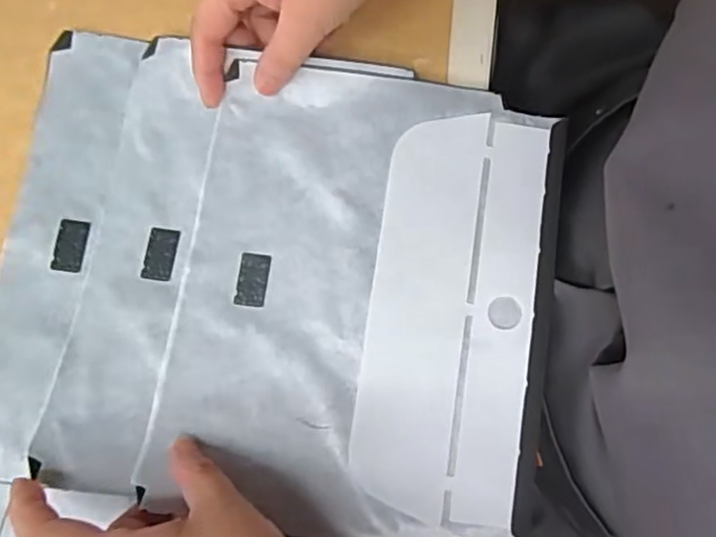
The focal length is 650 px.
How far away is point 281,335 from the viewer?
364 millimetres

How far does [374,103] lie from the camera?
37.5 cm

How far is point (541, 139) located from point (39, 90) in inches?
11.64

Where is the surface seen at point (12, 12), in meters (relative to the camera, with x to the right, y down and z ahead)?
(-0.203, -0.153, 0.425)

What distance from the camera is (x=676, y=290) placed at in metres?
0.22

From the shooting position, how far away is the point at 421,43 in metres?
0.39

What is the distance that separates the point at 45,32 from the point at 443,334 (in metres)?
0.30

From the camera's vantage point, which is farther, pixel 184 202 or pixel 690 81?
pixel 184 202

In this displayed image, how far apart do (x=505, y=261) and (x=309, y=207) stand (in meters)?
0.11

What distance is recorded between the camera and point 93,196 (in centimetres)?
39.6

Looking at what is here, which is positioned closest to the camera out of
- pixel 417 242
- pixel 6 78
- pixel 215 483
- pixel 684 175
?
pixel 684 175

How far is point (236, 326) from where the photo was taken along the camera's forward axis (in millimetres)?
367

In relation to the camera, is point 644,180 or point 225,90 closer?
point 644,180

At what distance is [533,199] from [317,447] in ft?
0.59

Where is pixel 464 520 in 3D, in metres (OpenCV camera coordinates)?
(0.055, 0.130, 0.331)

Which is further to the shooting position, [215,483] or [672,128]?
[215,483]

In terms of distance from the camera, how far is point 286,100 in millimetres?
385

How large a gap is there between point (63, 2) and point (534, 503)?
0.43 metres

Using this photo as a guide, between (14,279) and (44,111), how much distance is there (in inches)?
3.89

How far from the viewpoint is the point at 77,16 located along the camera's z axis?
41.9 centimetres

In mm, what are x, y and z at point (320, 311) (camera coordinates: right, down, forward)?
(-19, 23, 363)

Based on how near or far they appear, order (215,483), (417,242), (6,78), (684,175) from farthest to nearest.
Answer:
(6,78) > (417,242) > (215,483) > (684,175)

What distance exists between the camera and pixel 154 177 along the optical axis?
392 millimetres
